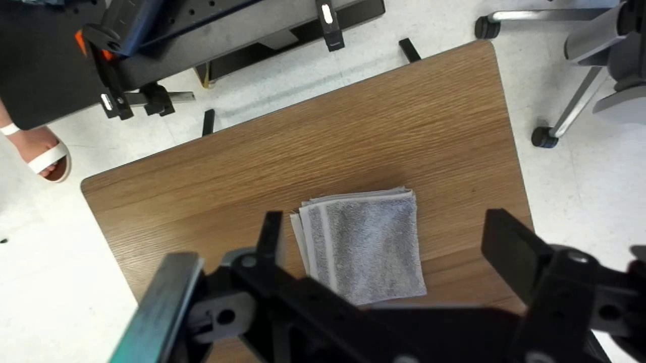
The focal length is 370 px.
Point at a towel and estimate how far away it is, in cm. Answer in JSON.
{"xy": [374, 247], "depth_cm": 54.6}
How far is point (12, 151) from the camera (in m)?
1.310
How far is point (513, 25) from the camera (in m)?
1.063
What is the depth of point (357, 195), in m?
0.533
